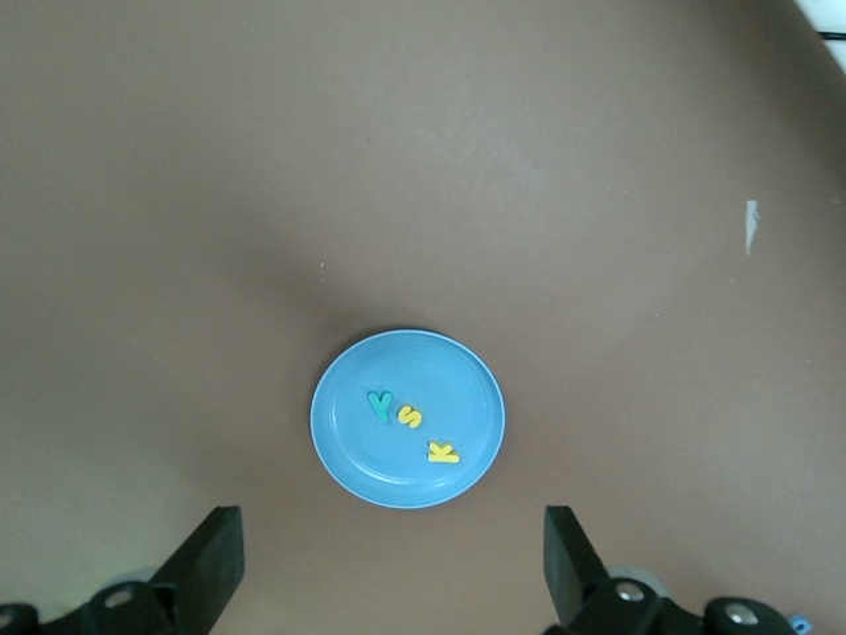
camera depth of the blue plate at (409, 420)	538 millimetres
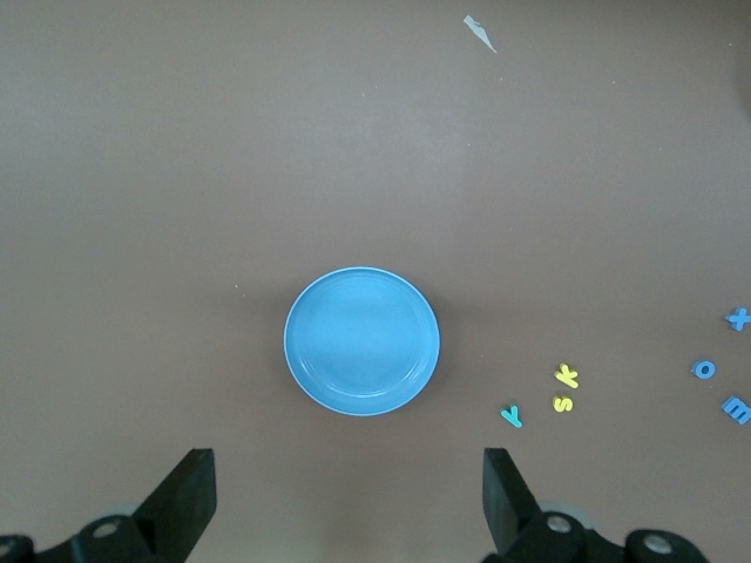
camera depth of the blue plate at (362, 340)	599 millimetres
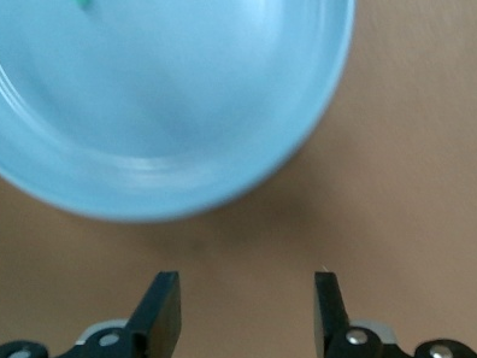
camera depth of the blue plate at (6, 151)	214 millimetres
